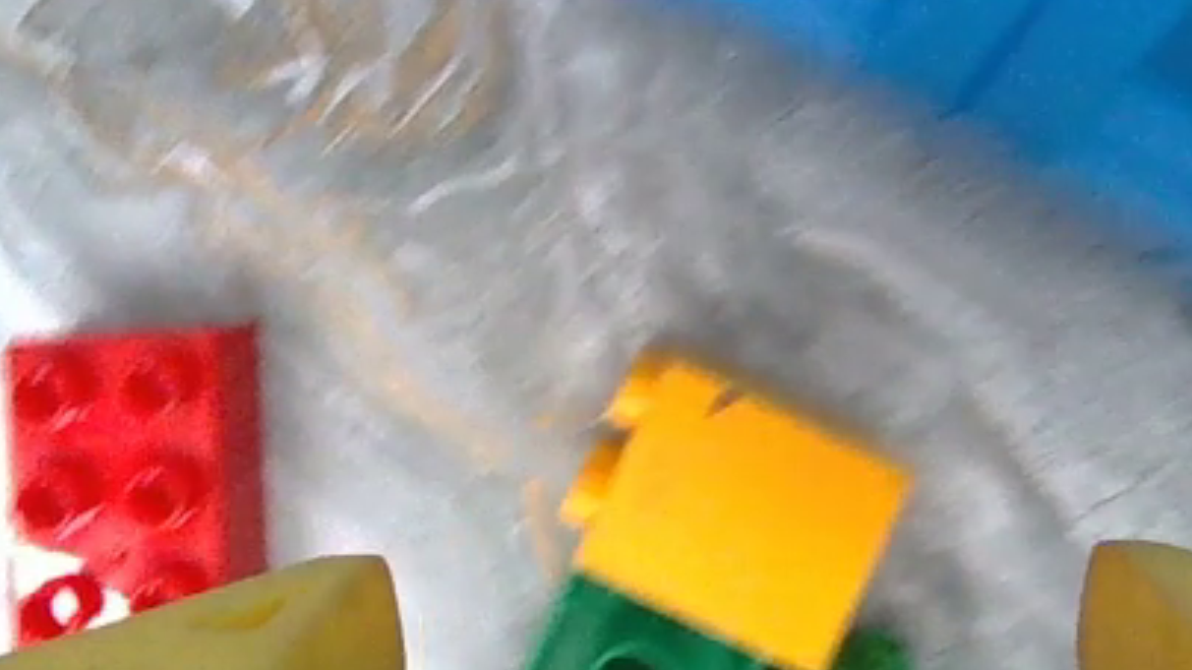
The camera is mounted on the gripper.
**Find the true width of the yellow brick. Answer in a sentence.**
The span of the yellow brick from edge to edge is 4.4 cm.

